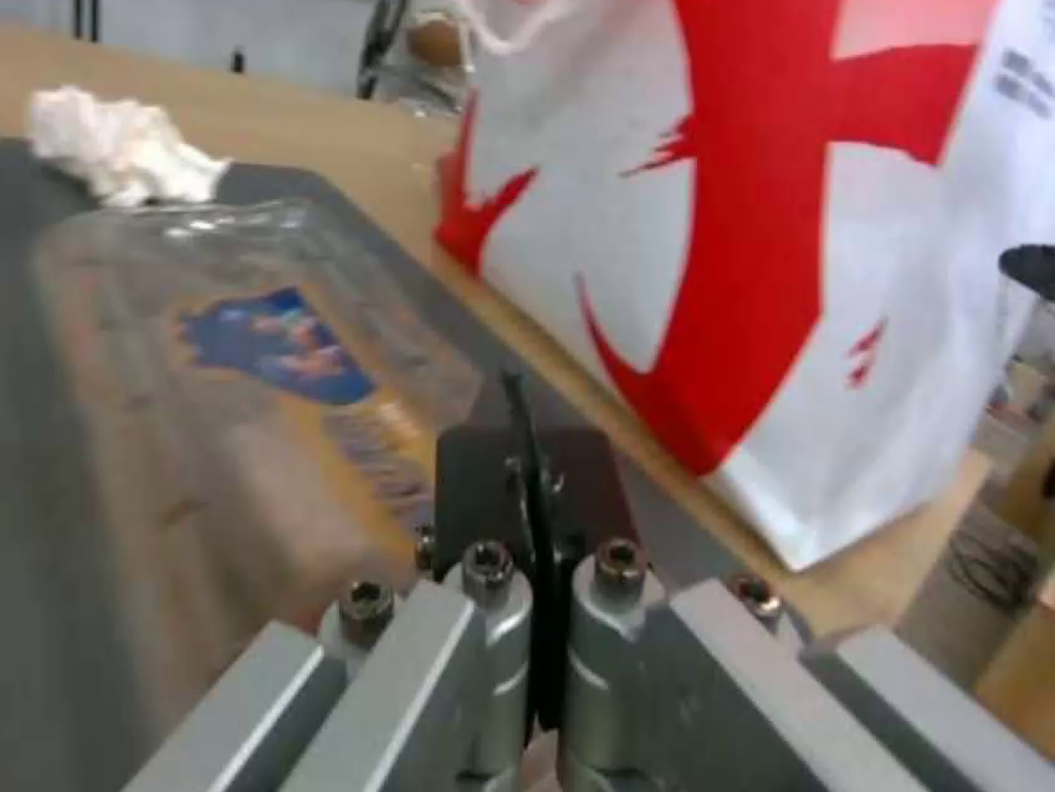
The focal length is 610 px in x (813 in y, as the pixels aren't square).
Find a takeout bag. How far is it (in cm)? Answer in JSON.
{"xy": [751, 180], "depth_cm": 22.0}
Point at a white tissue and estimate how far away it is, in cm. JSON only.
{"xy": [121, 147], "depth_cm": 28.1}
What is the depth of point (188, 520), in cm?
17.2
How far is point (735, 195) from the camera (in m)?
0.227
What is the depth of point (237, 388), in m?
0.219
